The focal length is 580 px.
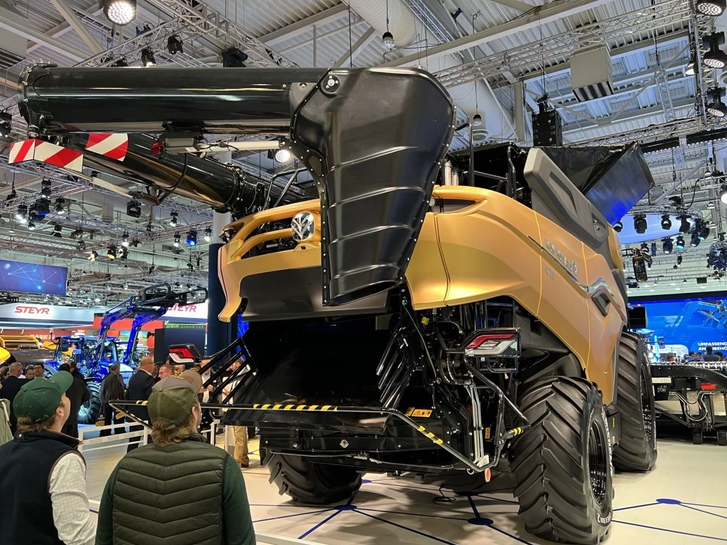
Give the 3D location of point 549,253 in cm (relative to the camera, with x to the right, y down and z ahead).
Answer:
(131, -13, 408)

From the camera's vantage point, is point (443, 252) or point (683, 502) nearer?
point (443, 252)

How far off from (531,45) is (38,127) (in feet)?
25.9

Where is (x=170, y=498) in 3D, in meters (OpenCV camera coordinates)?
(-0.67, 0.78, 2.01)

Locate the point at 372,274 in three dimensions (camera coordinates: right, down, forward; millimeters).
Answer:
(42, 9, 2771)

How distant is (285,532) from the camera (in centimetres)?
420

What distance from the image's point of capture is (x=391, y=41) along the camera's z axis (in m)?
8.08

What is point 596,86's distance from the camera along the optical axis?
33.1 ft

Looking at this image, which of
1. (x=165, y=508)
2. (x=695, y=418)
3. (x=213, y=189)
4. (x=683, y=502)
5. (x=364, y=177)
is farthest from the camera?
(x=695, y=418)

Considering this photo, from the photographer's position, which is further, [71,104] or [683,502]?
[683,502]

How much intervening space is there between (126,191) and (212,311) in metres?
7.46

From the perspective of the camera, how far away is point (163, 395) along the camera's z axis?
2116 mm

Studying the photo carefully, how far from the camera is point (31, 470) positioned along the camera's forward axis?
2266mm

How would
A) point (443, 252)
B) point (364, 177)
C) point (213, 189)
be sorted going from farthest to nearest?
1. point (213, 189)
2. point (443, 252)
3. point (364, 177)

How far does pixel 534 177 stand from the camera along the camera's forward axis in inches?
161

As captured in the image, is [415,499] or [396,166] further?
[415,499]

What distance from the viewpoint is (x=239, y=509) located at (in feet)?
6.75

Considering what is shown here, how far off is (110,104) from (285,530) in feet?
10.2

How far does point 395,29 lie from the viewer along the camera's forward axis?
8.27m

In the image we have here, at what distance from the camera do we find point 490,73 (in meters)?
9.48

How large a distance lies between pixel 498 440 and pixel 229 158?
874cm

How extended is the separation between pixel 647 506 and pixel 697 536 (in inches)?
31.7

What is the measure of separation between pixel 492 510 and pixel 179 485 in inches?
137
